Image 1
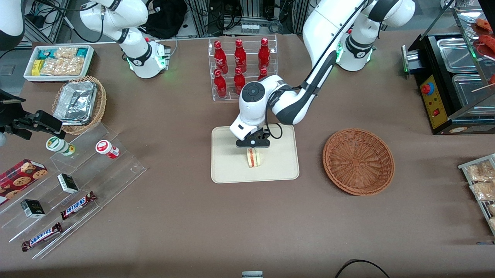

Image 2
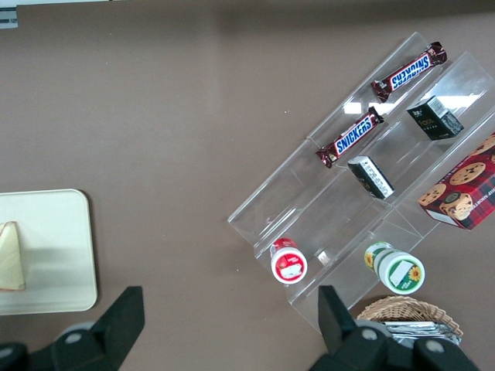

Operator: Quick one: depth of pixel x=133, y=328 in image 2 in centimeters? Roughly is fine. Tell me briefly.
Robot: Depth: 13 cm.
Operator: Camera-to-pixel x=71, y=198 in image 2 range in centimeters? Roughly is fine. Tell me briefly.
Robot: 60 cm or so.
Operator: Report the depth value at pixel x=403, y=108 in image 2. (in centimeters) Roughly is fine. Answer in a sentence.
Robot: That's 58 cm.
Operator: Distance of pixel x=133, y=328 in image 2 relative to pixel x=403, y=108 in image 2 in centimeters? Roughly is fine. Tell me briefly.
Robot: 59 cm
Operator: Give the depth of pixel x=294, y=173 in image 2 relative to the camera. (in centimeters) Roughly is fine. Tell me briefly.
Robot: Estimated at 61 cm.
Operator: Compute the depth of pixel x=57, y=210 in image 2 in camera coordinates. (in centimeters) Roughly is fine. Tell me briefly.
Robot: Estimated at 60 cm.
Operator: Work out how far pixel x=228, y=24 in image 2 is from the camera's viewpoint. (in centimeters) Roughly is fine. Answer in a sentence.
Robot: The camera is 58 cm from pixel x=228, y=24 in image 2.
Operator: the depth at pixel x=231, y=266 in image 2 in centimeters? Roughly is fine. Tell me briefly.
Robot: 62 cm from the camera.
